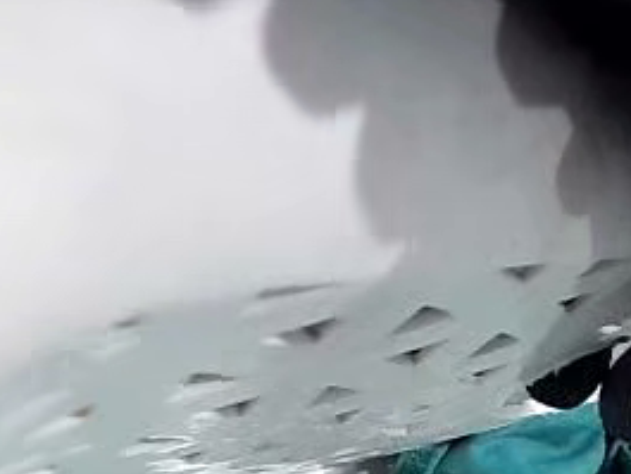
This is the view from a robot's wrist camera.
[INFO] sensor-to-spot at pixel (336, 439) distance: 13.6 cm.
[INFO] sensor-to-spot at pixel (253, 256) distance: 4.8 cm.
[INFO] sensor-to-spot at pixel (598, 194) distance: 5.8 cm.
[INFO] sensor-to-spot at pixel (236, 1) distance: 5.1 cm.
[INFO] sensor-to-spot at pixel (539, 301) distance: 6.9 cm.
[INFO] sensor-to-spot at pixel (282, 36) distance: 5.2 cm.
